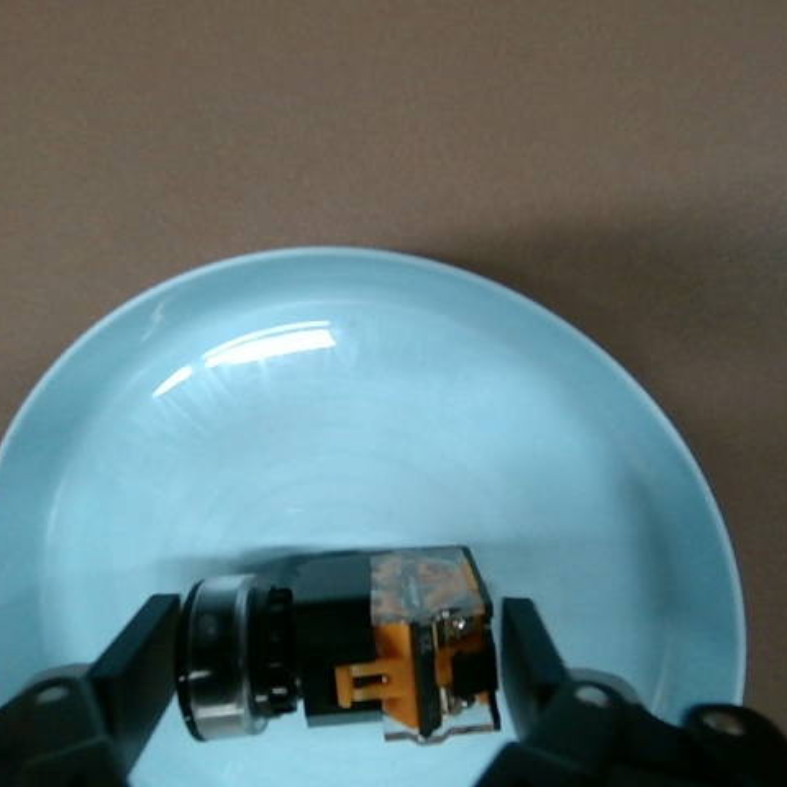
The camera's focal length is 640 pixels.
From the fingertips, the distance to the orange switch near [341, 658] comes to 3.7cm.
